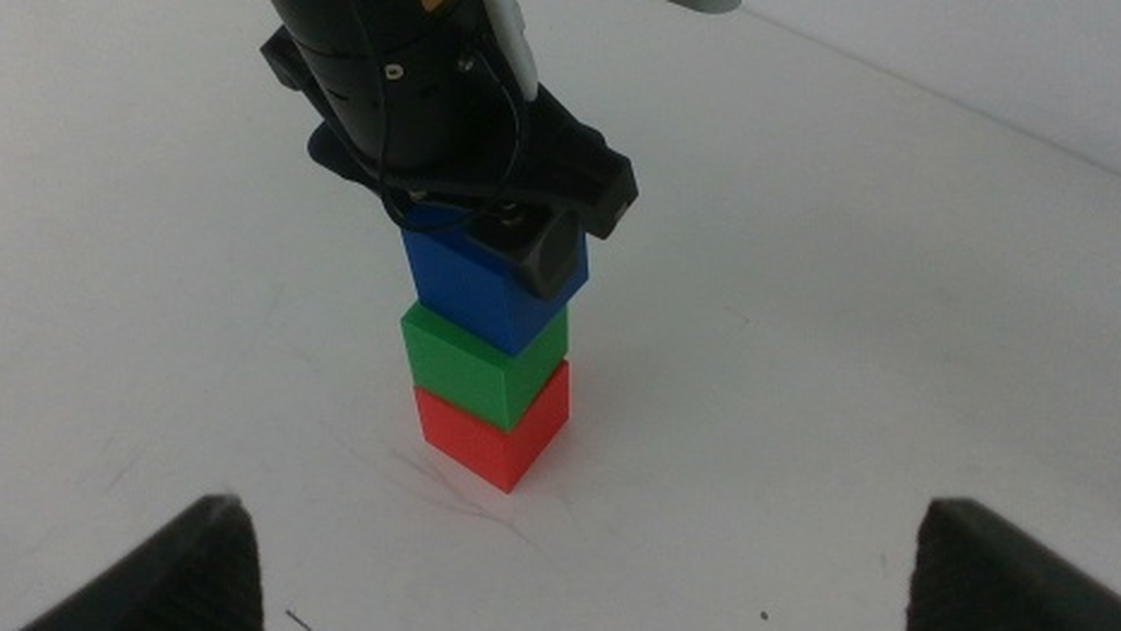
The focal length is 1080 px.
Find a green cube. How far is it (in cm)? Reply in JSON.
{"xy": [490, 380], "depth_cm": 43.4}
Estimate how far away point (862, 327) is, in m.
0.555
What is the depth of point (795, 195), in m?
0.604
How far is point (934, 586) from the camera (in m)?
0.111
